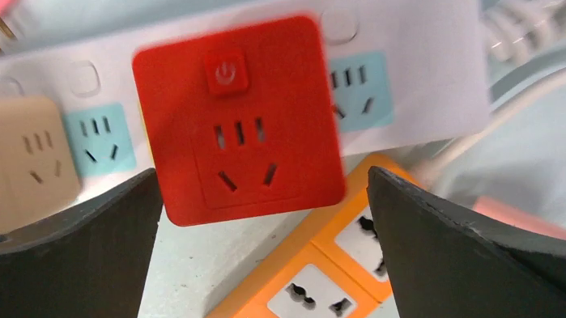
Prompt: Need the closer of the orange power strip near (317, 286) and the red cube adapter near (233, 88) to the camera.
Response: the red cube adapter

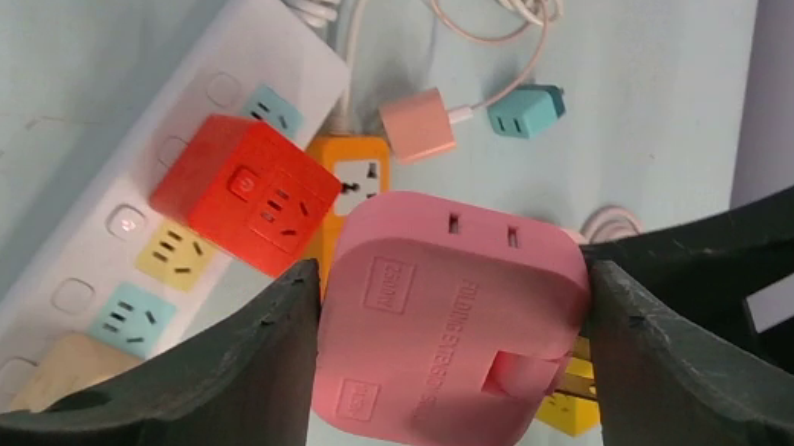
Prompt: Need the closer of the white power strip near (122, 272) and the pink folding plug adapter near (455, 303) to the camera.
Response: the pink folding plug adapter

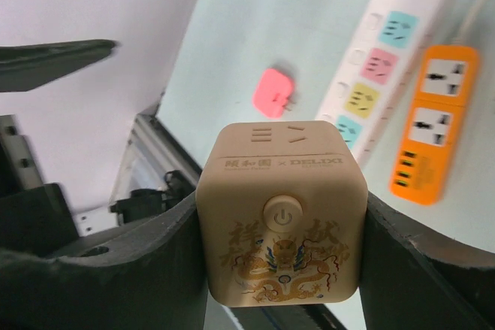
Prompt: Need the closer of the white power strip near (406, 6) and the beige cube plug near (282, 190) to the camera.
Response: the beige cube plug

